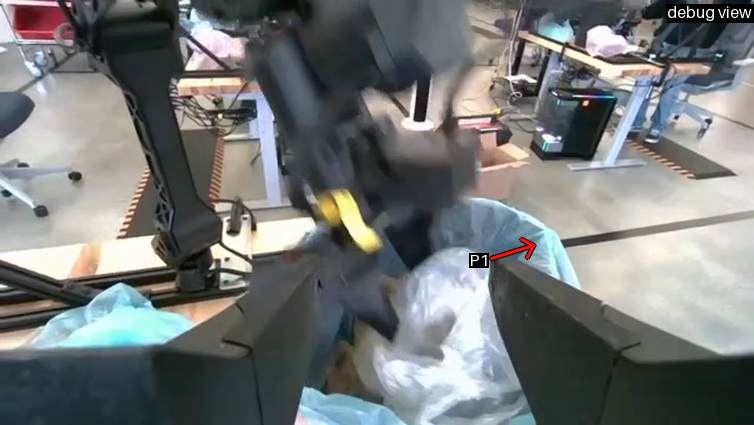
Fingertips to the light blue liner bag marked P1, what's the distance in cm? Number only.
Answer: 25.7
